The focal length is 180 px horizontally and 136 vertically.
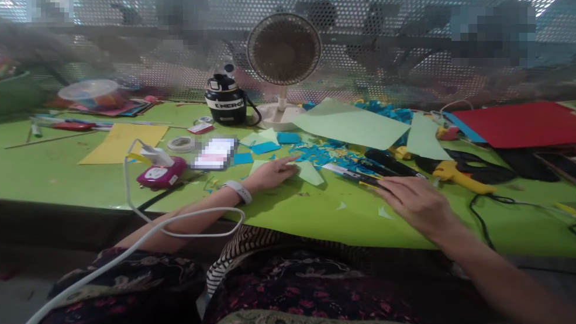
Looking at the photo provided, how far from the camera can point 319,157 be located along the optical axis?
1.591 ft

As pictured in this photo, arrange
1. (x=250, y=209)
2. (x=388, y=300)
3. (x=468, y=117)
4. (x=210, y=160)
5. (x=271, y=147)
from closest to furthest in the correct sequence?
(x=388, y=300)
(x=250, y=209)
(x=210, y=160)
(x=271, y=147)
(x=468, y=117)

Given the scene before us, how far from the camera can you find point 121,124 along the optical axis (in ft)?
1.880

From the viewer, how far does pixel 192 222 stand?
27.0 centimetres

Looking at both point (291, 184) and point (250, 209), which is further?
point (291, 184)

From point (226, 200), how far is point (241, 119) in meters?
0.397

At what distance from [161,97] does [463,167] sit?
1.065 meters

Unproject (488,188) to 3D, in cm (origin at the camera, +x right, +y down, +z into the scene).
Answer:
(40.9, 7.1, 38.2)

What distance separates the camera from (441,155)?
0.482 metres

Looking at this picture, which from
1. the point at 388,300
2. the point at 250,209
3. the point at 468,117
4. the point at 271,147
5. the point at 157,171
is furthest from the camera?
the point at 468,117

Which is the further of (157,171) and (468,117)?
(468,117)

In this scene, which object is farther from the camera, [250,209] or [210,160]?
[210,160]

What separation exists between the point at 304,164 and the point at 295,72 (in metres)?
0.359

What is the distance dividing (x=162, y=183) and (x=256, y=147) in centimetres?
25.2

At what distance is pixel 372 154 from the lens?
1.406 ft

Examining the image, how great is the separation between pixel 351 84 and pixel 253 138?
74.8 cm

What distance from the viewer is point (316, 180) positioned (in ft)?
1.274

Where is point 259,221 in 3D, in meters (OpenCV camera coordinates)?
(-0.050, 0.140, 0.314)

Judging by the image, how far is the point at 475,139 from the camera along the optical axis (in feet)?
1.871

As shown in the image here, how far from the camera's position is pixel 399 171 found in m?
0.411

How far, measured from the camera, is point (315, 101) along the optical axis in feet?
2.359

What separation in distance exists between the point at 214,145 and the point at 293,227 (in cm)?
36.3

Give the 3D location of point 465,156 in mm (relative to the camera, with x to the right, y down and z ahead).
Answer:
(486, -20, 518)
